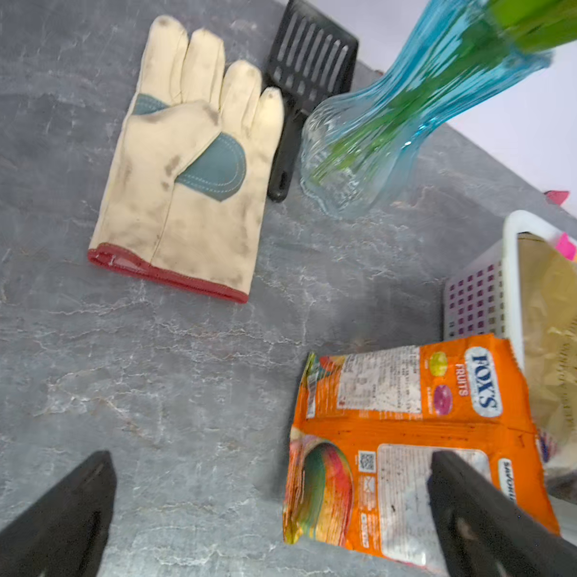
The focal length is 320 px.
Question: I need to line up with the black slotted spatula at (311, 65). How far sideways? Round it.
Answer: Taken left-right from the claw, the black slotted spatula at (311, 65) is located 5 centimetres right.

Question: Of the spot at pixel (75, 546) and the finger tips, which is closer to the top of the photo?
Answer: The finger tips are closer to the top edge than the spot at pixel (75, 546).

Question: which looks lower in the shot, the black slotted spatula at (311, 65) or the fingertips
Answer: In the shot, the fingertips appear lower than the black slotted spatula at (311, 65).

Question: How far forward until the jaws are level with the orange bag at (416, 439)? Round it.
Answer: For the fingertips to be even with the orange bag at (416, 439), the arm must advance 8 centimetres.

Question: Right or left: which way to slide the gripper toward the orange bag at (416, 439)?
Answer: The orange bag at (416, 439) is positioned to the gripper's right.

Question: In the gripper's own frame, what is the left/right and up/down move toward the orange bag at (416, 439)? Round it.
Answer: The alignment correction needed for the orange bag at (416, 439) in the gripper's frame is 9 centimetres right and 8 centimetres down.

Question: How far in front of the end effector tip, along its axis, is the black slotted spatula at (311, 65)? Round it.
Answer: Projected onto the approach axis, the distance from the fingertips to the black slotted spatula at (311, 65) comes to 38 centimetres.

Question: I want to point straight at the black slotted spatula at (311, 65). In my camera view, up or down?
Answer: From the wrist cam's viewpoint, getting the tool on the black slotted spatula at (311, 65) means going up.

